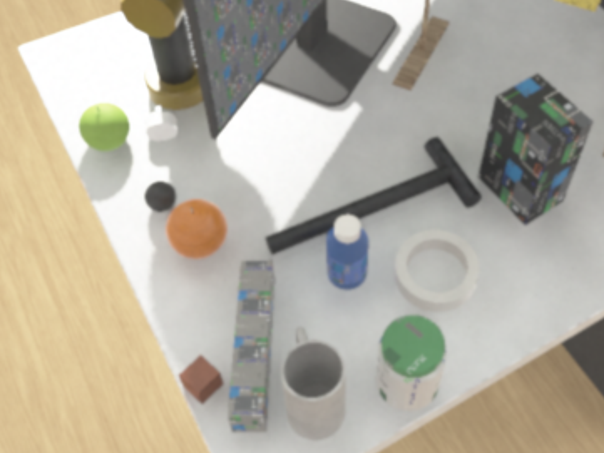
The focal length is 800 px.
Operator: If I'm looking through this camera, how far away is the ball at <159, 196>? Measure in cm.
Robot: 104.3
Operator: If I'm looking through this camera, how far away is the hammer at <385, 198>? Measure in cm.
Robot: 104.3
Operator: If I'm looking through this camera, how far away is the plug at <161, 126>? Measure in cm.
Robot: 111.6
